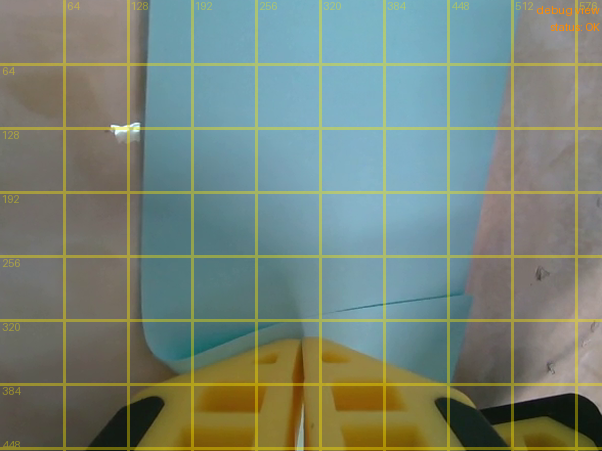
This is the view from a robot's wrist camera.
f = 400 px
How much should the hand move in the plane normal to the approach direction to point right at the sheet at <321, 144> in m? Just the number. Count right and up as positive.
[0.005, 0.046]
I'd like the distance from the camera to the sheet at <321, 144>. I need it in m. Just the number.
0.086
